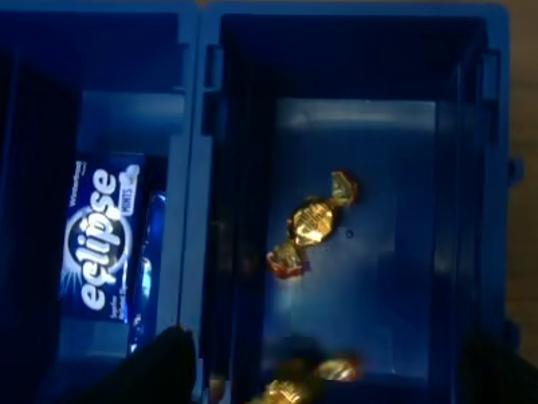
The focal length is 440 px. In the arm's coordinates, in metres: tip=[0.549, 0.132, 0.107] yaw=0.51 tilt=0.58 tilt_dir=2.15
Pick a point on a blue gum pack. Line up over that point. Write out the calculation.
Blue gum pack: pixel (106, 253)
Spot straight below the gripper: (344, 280)
Offset right in the image ≈ -0.102 m
Offset up in the image ≈ 0.011 m
Image right, in the arm's axes = (cos(yaw), sin(yaw)) = (cos(0.51), sin(0.51)) = (0.873, 0.488)
Image up, in the arm's axes = (-sin(yaw), cos(yaw)) = (-0.488, 0.873)
Move = offset right × image right + offset up × image up = -0.102 × (0.873, 0.488) + 0.011 × (-0.488, 0.873) = (-0.094, -0.040) m
New position = tip + move = (0.549, 0.132) + (-0.094, -0.040) = (0.455, 0.092) m
Distance to move = √((-0.094)² + (-0.040)²) = 0.102 m
Lined up before moving (within 0.02 m)? 0.102 ≥ 0.02, so no
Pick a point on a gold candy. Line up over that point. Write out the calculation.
Gold candy: pixel (290, 389)
Spot straight below the gripper: (344, 280)
Offset right in the image ≈ -0.021 m
Offset up in the image ≈ -0.046 m
Image right, in the arm's axes = (cos(yaw), sin(yaw)) = (cos(0.51), sin(0.51)) = (0.873, 0.488)
Image up, in the arm's axes = (-sin(yaw), cos(yaw)) = (-0.488, 0.873)
Move = offset right × image right + offset up × image up = -0.021 × (0.873, 0.488) + (-0.046) × (-0.488, 0.873) = (0.004, -0.050) m
New position = tip + move = (0.549, 0.132) + (0.004, -0.050) = (0.553, 0.082) m
Distance to move = √(0.004² + (-0.050)²) = 0.050 m
Lined up before moving (within 0.02 m)? 0.050 ≥ 0.02, so no
